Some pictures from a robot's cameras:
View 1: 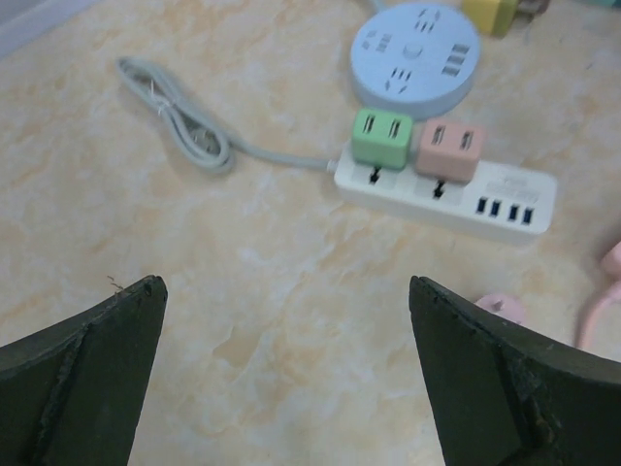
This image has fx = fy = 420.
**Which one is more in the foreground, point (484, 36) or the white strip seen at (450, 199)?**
The white strip seen at (450, 199).

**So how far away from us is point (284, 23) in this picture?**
437 mm.

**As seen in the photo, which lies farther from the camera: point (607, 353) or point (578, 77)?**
Point (578, 77).

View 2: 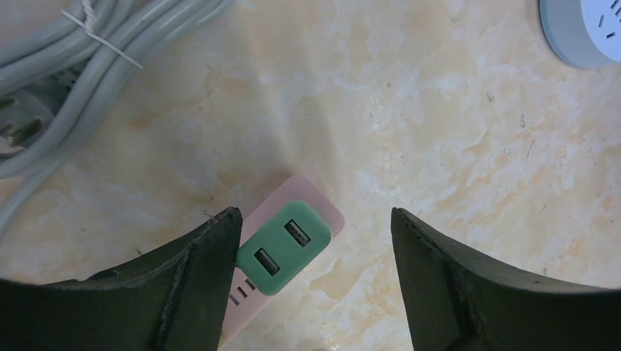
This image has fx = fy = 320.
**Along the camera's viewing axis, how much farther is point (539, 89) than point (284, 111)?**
42 mm.

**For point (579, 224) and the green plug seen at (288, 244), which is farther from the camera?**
Point (579, 224).

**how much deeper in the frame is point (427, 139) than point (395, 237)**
85 mm.

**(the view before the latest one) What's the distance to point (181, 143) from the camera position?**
355 mm.

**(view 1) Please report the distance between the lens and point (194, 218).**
378 mm.

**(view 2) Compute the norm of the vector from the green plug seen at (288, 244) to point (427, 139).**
142 mm.

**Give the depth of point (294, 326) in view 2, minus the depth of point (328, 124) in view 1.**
-154 mm.

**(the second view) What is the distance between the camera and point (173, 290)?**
78 mm.

